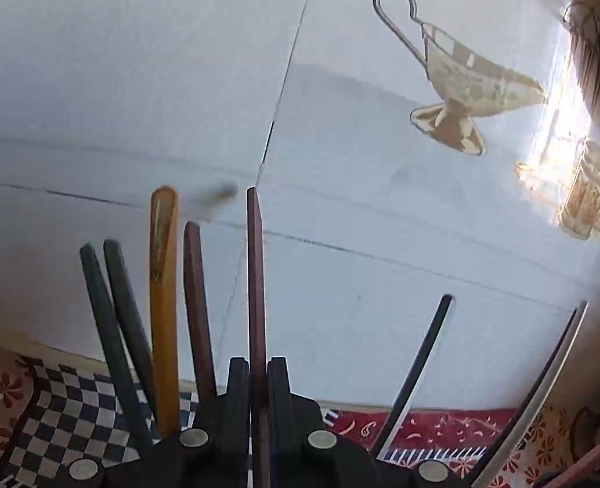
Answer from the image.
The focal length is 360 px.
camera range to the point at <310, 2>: 15.3 cm
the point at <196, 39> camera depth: 15.5 cm
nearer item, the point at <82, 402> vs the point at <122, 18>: the point at <122, 18>
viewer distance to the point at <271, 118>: 17.7 cm
